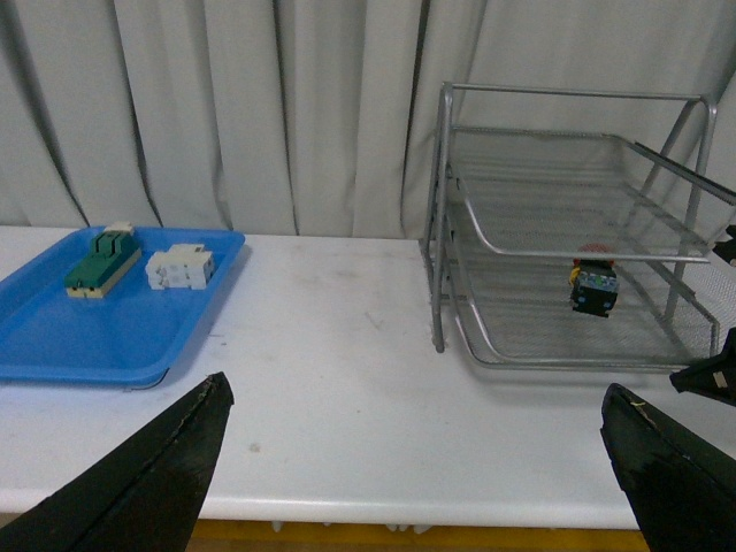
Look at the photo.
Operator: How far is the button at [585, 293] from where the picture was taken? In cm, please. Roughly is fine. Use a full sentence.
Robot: The button at [585, 293] has a depth from the camera of 42 centimeters.
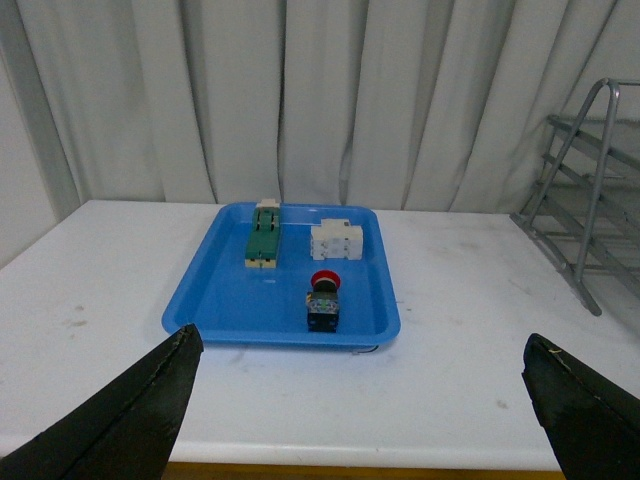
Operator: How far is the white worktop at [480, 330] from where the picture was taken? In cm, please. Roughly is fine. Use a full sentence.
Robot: The white worktop at [480, 330] has a depth from the camera of 48 centimeters.
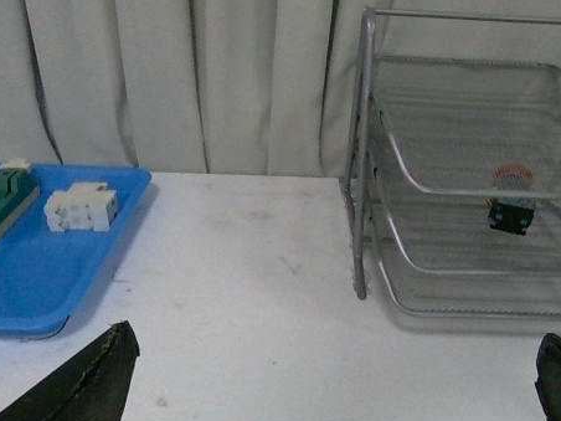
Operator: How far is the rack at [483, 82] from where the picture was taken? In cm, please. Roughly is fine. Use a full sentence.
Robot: The rack at [483, 82] has a depth from the camera of 65 centimeters.
